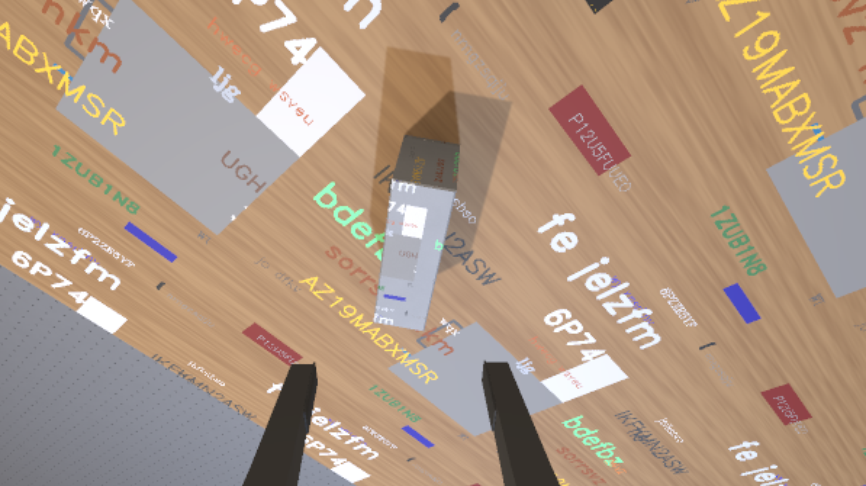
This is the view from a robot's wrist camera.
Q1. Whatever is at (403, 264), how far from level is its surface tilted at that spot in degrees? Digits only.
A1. 0

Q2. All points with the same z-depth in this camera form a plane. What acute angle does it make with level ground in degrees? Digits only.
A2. 36

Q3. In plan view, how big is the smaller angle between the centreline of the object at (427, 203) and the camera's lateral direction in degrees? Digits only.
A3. 80

